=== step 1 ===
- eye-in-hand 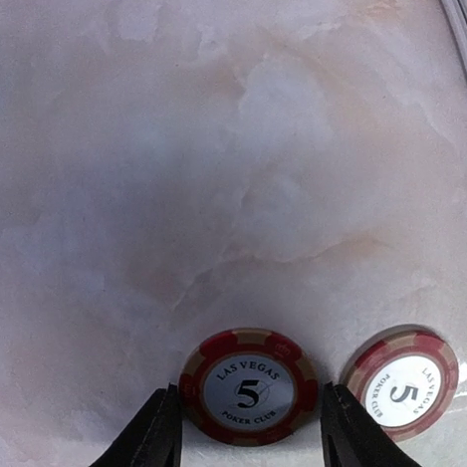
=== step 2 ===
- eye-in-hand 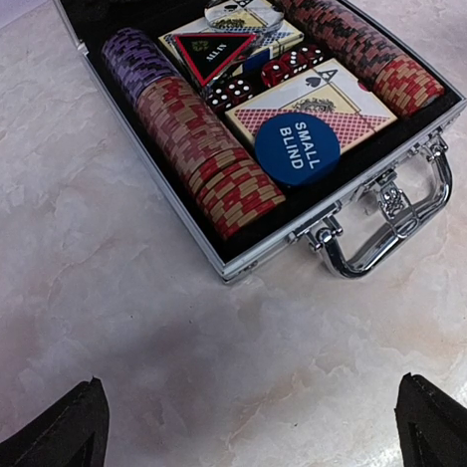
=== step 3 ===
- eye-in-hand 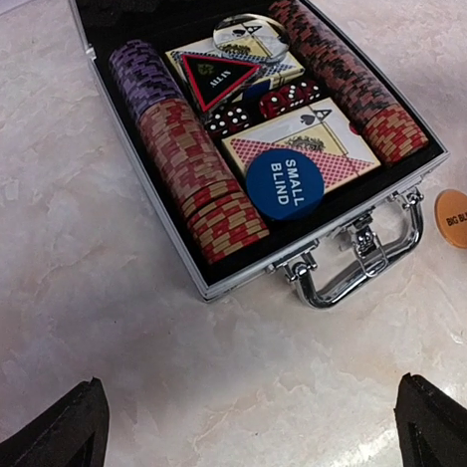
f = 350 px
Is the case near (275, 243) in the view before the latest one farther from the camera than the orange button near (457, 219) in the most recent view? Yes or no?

No

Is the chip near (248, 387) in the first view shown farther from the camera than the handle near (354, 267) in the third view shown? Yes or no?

No

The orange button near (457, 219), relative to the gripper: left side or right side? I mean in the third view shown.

right

